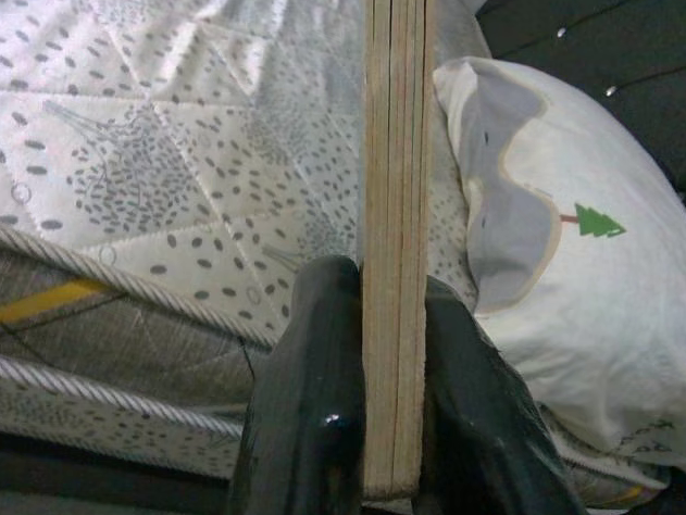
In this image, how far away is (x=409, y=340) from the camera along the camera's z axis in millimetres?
63

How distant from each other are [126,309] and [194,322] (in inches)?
1.39

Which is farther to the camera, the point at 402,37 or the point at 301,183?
the point at 301,183

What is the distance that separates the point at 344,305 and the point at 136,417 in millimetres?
266

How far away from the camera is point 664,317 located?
39.0 cm

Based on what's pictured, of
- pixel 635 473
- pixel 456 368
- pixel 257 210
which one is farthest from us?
pixel 635 473

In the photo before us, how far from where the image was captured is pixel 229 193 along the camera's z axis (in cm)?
31.2

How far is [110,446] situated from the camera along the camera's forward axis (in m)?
0.330

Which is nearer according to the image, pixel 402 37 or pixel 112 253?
pixel 402 37

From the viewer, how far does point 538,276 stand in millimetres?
399

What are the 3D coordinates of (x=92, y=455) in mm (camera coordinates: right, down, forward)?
(-199, 158, 355)

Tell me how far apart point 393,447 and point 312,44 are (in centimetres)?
55.0

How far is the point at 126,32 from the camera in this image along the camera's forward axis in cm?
33.3

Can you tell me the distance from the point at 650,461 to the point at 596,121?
0.395 meters

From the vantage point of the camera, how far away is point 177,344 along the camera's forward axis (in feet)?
0.823

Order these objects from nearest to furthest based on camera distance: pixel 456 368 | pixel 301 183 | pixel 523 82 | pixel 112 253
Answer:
1. pixel 456 368
2. pixel 112 253
3. pixel 301 183
4. pixel 523 82

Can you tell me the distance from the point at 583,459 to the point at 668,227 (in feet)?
0.813

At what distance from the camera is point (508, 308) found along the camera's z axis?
15.82 inches

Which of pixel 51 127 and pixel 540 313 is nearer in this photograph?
pixel 51 127

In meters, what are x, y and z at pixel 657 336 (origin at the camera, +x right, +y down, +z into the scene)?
(0.273, 0.068, 0.383)

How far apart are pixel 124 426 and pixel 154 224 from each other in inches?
5.57

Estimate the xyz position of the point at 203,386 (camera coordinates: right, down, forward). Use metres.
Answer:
(-0.084, 0.078, 0.269)

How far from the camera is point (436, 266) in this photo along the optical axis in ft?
1.501
